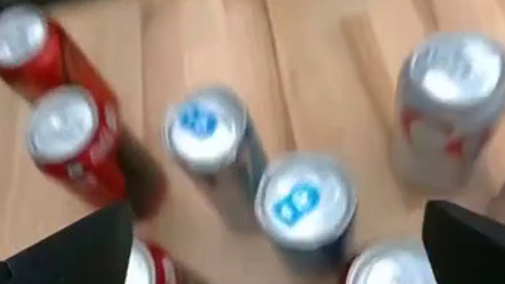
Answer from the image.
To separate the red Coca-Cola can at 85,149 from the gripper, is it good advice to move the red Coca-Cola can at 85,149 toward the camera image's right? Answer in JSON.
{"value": "no"}
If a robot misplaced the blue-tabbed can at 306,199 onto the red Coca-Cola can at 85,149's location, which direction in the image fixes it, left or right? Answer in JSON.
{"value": "right"}
